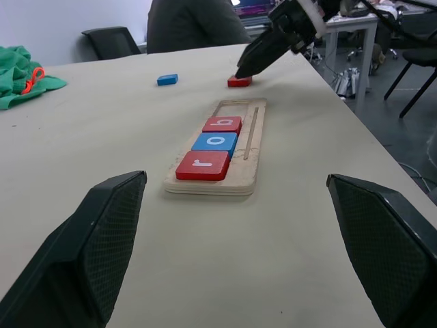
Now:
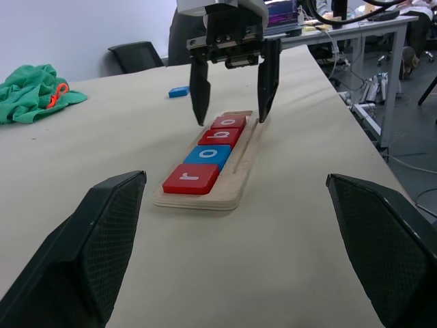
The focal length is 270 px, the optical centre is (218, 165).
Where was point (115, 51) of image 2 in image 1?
[90, 35]
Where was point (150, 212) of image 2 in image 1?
[163, 199]
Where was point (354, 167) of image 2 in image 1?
[357, 153]
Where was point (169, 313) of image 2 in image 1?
[209, 296]
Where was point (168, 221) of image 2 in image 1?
[185, 207]
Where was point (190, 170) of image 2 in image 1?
[201, 157]
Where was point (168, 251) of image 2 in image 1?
[191, 236]
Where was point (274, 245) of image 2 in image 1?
[297, 227]
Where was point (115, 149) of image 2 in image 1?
[110, 137]
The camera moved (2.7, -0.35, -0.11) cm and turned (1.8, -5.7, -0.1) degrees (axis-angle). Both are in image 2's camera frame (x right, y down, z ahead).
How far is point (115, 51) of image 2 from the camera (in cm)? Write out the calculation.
In image 1: (90, 35)
Lens distortion: small
Without the rotation = (90, 35) rotated by (-1.8, 5.7, 0.1) degrees = (123, 50)
Shift in x = 123 - 115 = 8 px, too small to triangulate
Depth by eye ~ 103.7 cm
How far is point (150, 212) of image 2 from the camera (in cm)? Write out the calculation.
In image 1: (163, 199)
Lens distortion: small
Without the rotation = (163, 199) rotated by (-1.8, 5.7, 0.1) degrees = (190, 207)
Shift in x = 190 - 150 = 40 px
Pixels from centre = 190 - 218 = -28 px
Depth = (focal length * move right - pixels from centre * move ahead) / shift = (270 * 2.7 - (-28) * (-0.11)) / 40 = (729 - 3.08) / 40 = 725.92 / 40 = 18.1 cm
